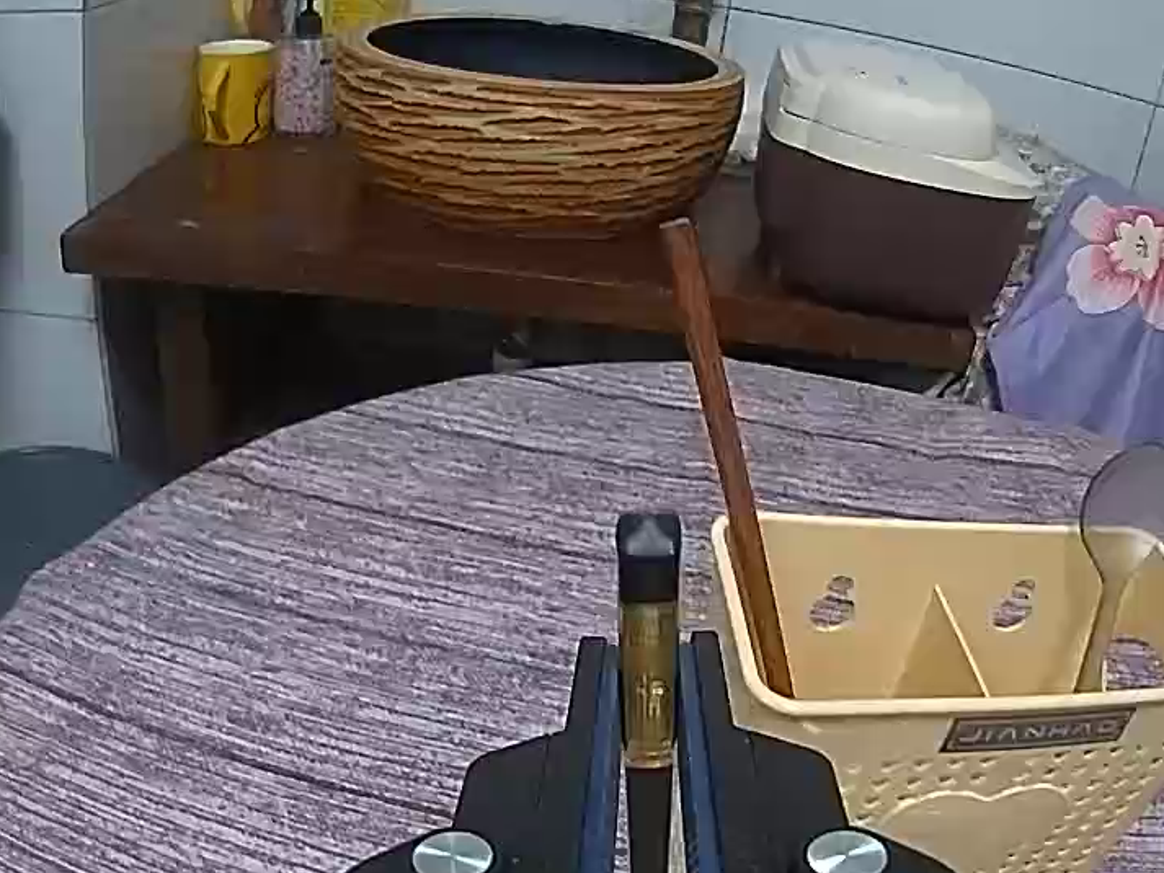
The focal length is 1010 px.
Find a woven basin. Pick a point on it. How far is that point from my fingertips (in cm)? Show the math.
Where the fingertips would meet: pixel (649, 672), depth: about 13.1 cm
Woven basin: pixel (541, 116), depth: about 74.5 cm
Forward = object depth - fingertip depth = 74.5 - 13.1 = 61.4 cm
Right of the fingertips: about -8.4 cm
Down from the fingertips: about -26.1 cm
Total distance = sqrt(forward^2 + right^2 + down^2) = sqrt(61.4^2 + (-8.4)^2 + (-26.1)^2) = 67.2 cm
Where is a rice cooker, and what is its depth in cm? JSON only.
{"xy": [893, 178], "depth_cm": 71.6}
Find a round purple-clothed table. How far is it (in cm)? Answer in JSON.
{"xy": [257, 651], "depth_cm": 38.8}
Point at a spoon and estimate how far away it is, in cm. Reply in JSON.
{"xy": [1124, 522], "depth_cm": 26.8}
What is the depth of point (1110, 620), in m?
0.27
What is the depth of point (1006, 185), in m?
0.73
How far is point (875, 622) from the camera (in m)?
0.28
